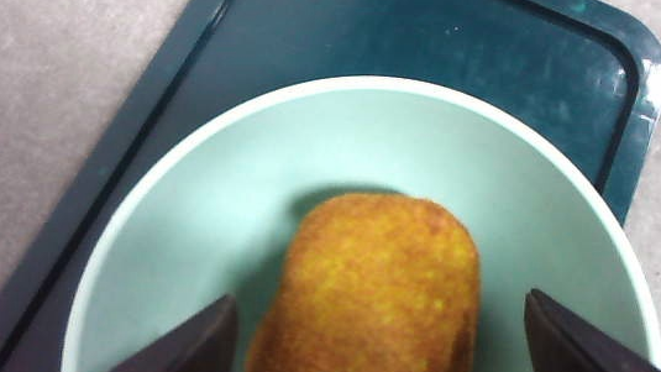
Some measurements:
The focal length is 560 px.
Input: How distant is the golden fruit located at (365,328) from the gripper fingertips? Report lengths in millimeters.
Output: 8 mm.
